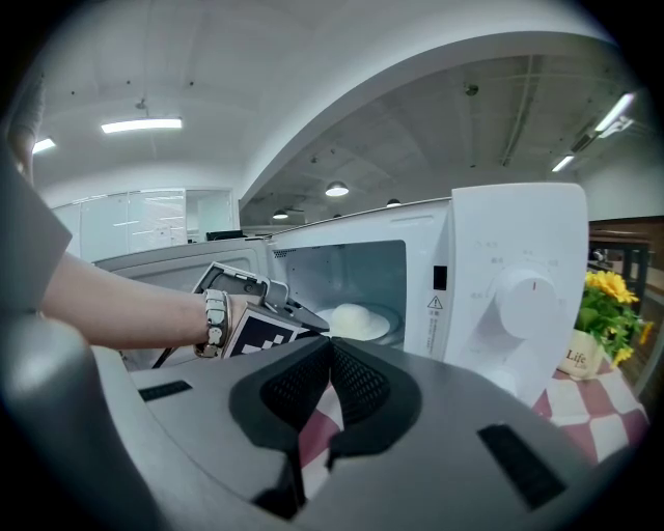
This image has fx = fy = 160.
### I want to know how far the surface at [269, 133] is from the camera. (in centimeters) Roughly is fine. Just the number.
174

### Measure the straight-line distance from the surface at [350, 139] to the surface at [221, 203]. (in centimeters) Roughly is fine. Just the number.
305

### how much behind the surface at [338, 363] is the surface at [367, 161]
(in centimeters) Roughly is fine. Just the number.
356

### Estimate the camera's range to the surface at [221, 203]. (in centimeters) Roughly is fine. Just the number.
278

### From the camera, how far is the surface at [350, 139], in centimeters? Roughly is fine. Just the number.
280

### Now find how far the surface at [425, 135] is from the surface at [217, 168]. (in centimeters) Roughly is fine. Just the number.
443

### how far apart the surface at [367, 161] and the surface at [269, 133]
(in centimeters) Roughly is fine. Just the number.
278

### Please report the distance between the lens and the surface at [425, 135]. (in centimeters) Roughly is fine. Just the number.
254

